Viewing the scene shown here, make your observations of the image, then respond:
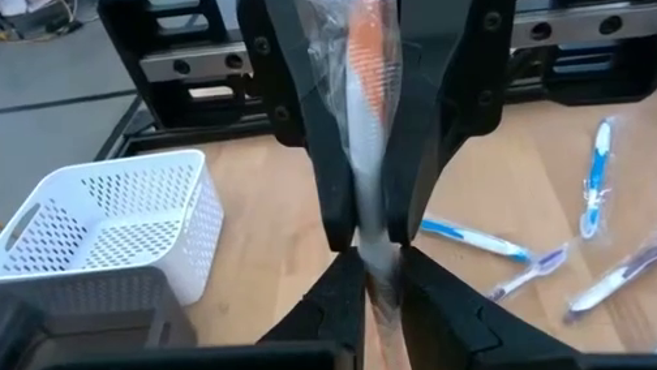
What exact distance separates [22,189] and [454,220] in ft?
7.876

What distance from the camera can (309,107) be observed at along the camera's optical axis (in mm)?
103

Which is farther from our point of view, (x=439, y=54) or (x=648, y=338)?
(x=648, y=338)

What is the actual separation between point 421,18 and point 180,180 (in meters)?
0.414

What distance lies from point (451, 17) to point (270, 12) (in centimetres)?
5.1

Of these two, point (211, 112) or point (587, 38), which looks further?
point (211, 112)

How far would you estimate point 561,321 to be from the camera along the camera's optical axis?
0.329m

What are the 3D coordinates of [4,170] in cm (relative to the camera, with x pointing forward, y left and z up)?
(232.7, 175.5, 8.1)

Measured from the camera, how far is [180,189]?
0.487 m

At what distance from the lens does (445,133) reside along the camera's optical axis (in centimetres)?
12.8

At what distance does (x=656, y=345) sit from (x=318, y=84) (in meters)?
0.346

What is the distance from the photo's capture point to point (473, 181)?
0.453 metres

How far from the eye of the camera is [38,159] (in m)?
2.332

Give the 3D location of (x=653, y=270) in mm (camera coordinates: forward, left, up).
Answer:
(340, -272, -71)

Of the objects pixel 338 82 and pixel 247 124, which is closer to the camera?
pixel 338 82

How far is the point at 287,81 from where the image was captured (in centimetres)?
13.6

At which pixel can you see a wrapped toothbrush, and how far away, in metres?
[365, 67], 0.093 metres

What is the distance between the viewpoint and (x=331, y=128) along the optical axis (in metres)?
0.099
